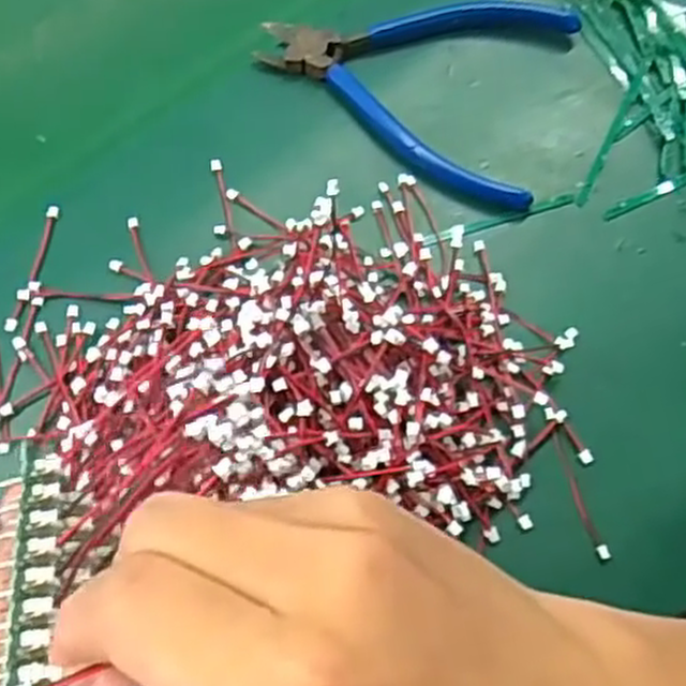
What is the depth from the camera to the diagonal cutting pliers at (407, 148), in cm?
39.0
